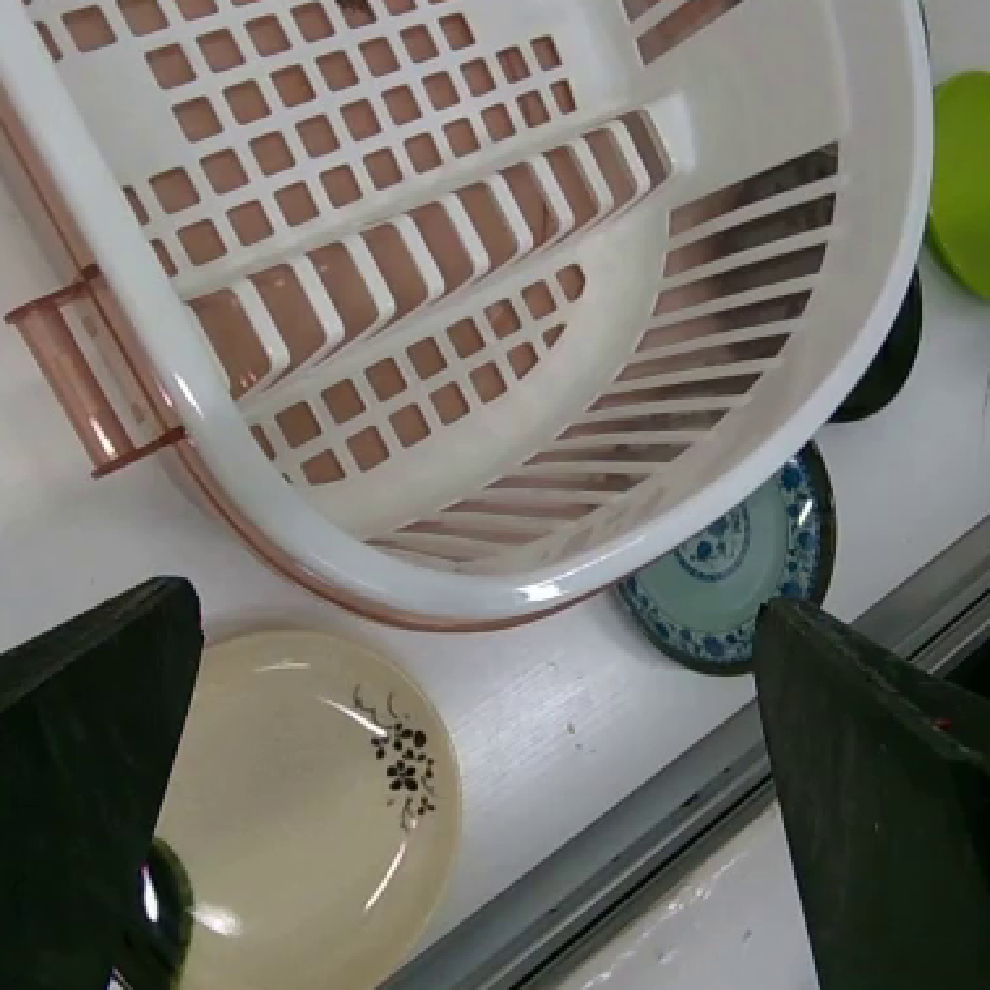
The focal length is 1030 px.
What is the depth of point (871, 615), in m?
0.591
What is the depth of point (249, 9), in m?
0.415
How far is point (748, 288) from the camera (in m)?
0.426
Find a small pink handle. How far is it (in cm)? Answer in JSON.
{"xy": [95, 367], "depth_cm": 25.1}
